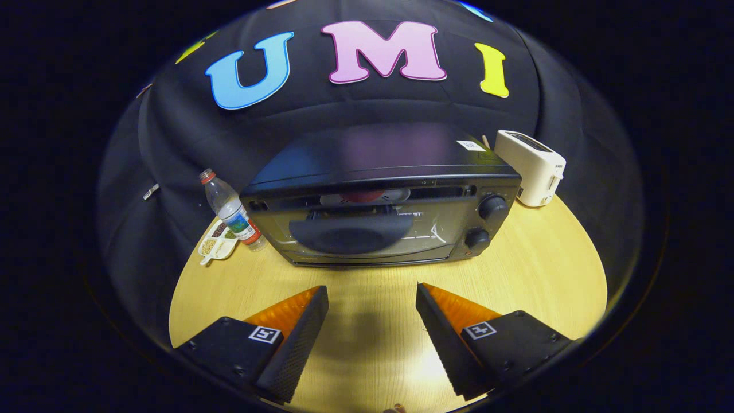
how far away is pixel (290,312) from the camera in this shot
4 in
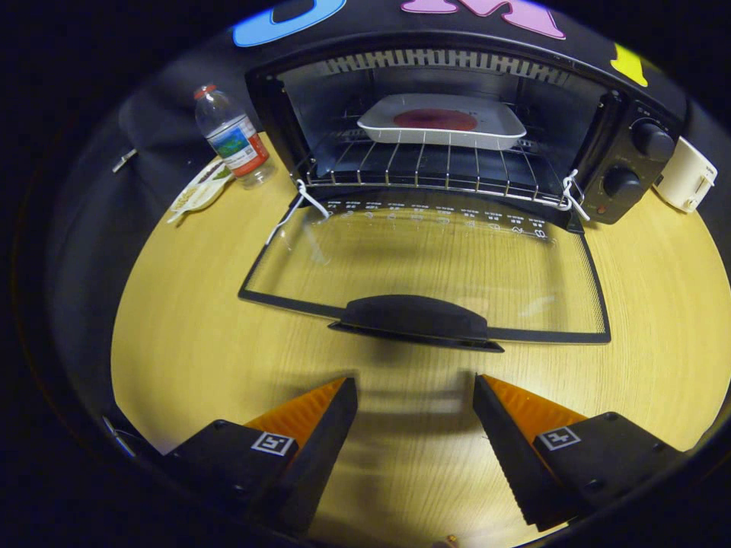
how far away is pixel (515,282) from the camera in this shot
7 in
